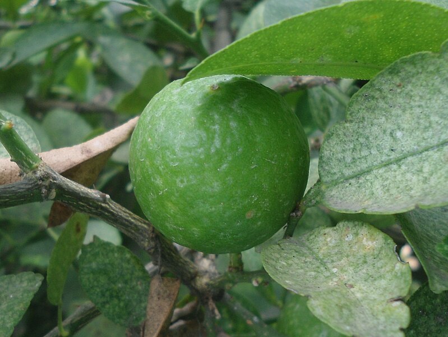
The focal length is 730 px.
(1) Does the unripe citrus fruit seen at (218, 163) or the green leaf seen at (64, 255) sit farther from the camera? Answer in JSON.
Solution: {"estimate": "green leaf"}
(2) Check the length of the green leaf seen at (64, 255). (Unit: inches) A rough figure will do. Answer in JSON.
Solution: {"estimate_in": 1}
(3) Looking at the unripe citrus fruit seen at (218, 163), how wide is it? (Unit: inches) A rough figure will do. Answer in JSON.
Solution: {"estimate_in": 2}
